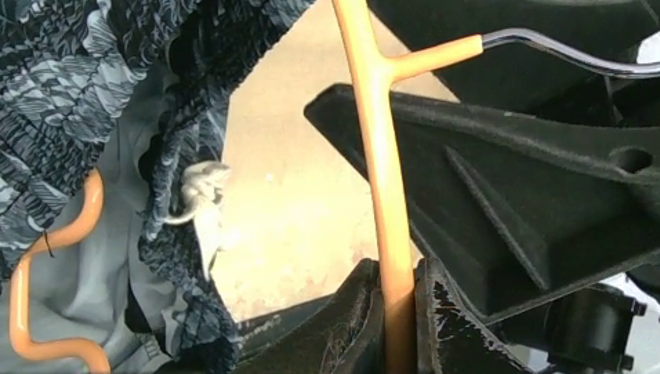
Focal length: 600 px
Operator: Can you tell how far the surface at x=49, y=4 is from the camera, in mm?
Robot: 173mm, roughly.
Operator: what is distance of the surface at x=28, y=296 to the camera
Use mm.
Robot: Close to 313mm.
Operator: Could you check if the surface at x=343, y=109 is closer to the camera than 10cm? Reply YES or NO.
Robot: NO
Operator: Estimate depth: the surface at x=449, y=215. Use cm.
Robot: About 16.3cm from the camera.
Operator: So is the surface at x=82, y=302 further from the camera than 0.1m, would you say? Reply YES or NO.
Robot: YES
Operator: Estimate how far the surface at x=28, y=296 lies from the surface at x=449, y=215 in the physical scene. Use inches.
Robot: roughly 9.2in
